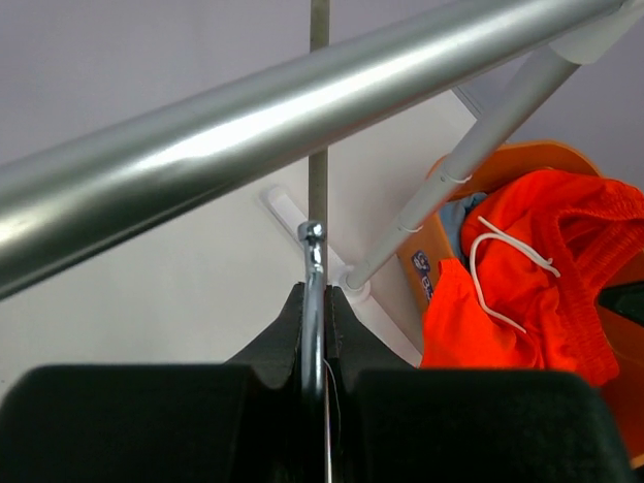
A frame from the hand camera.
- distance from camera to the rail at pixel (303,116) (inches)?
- ~3.3 in.
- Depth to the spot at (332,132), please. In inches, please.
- ~3.6 in.
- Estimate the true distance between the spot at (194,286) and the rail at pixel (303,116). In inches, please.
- ~19.8 in.
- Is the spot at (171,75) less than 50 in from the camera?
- Yes.
